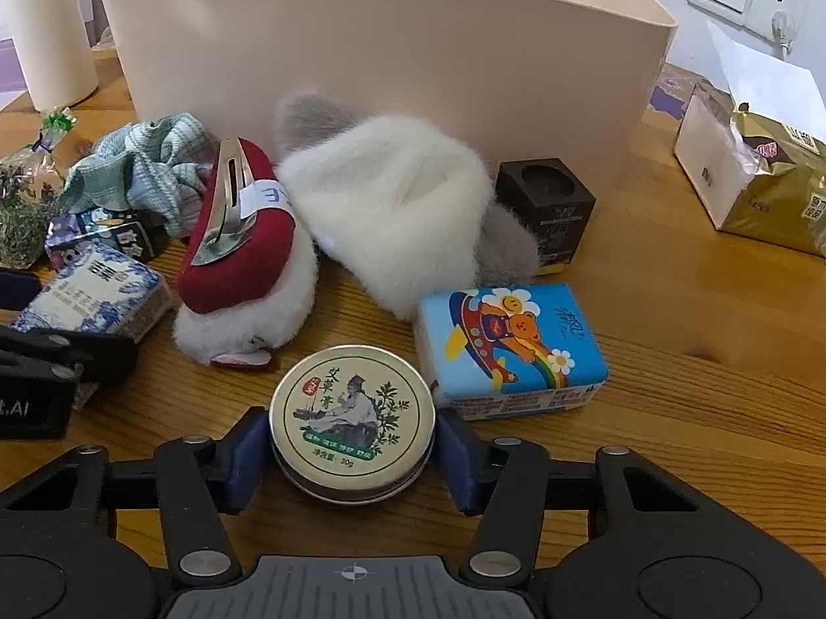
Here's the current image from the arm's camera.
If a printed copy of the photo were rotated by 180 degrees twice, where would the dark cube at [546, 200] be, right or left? right
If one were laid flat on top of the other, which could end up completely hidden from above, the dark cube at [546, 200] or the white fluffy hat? the dark cube
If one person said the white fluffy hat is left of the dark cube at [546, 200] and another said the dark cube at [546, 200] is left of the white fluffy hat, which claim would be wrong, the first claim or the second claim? the second claim
